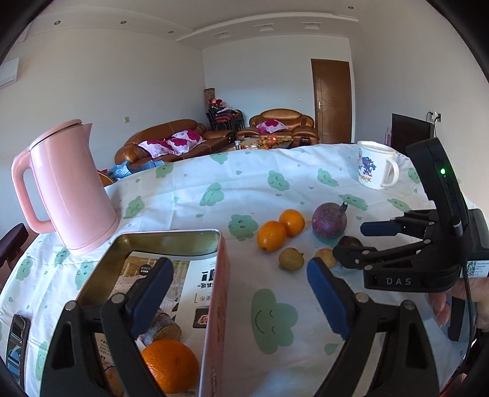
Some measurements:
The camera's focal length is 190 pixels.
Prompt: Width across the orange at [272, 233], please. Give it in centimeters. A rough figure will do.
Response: 3

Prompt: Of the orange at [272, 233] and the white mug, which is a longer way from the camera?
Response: white mug

